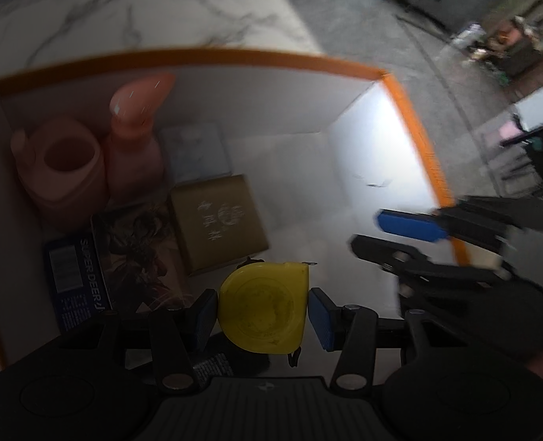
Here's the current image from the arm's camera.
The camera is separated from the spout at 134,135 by 141 mm.
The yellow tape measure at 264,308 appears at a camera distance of 140 mm.
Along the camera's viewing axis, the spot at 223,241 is 185 mm out.
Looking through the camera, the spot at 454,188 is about 1186 mm away.
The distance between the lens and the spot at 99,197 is 166 mm.
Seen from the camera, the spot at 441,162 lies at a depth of 1193 mm.
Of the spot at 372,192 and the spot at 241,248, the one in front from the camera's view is the spot at 241,248.
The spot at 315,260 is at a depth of 261 mm.
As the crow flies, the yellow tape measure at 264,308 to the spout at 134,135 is 113 mm.
